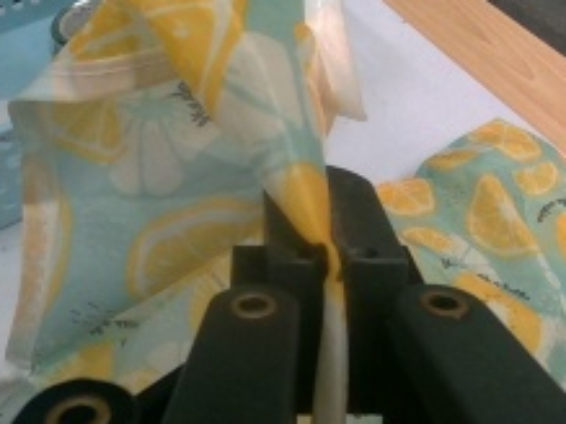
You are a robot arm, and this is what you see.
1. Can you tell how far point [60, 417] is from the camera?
57mm.
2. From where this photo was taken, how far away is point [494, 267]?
308mm.
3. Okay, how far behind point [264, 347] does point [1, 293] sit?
256mm.
